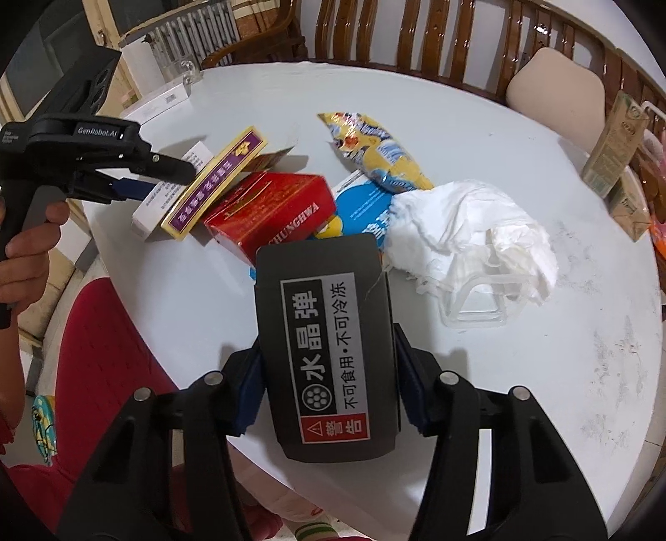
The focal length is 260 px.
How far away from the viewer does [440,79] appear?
79.6 cm

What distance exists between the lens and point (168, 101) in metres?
0.364

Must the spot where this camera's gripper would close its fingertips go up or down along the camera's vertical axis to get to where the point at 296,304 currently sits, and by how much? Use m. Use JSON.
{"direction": "up", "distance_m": 0.023}

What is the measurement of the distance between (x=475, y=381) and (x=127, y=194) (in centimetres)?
29.6

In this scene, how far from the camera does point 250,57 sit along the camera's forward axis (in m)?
0.895

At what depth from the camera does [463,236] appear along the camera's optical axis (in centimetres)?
12.8

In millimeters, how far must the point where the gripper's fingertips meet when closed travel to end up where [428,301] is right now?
57

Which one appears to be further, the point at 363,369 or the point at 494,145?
the point at 494,145

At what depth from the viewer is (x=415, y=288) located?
0.144 m

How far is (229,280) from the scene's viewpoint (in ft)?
0.529

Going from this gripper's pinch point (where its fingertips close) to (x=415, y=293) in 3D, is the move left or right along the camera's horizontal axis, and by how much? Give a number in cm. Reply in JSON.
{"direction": "right", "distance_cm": 4.6}

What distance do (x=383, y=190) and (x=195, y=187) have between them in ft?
0.393

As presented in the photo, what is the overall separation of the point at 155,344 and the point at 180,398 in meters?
0.111

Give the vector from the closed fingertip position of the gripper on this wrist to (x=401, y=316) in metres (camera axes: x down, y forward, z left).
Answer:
(-0.009, 0.008, -0.037)

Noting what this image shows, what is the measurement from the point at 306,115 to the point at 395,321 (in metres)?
0.248

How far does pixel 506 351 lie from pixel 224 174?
0.204 meters

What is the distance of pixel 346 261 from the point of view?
0.303 feet

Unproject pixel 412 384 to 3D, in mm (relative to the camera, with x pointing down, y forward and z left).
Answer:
(39, 76, -26)

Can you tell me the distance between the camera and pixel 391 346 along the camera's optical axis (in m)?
0.087

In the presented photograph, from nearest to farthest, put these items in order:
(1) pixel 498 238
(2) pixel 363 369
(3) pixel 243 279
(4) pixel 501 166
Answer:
(2) pixel 363 369
(1) pixel 498 238
(3) pixel 243 279
(4) pixel 501 166

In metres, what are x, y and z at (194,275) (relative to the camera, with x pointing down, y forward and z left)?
(0.006, 0.167, 0.101)

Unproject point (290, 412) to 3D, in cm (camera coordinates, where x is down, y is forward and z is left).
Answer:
(5.6, 8.6, 1.6)

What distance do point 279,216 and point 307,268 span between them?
0.121 feet

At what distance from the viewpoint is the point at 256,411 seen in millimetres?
77

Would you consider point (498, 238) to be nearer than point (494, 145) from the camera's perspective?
Yes

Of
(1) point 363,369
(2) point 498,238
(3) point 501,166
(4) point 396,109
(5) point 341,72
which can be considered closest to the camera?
(1) point 363,369
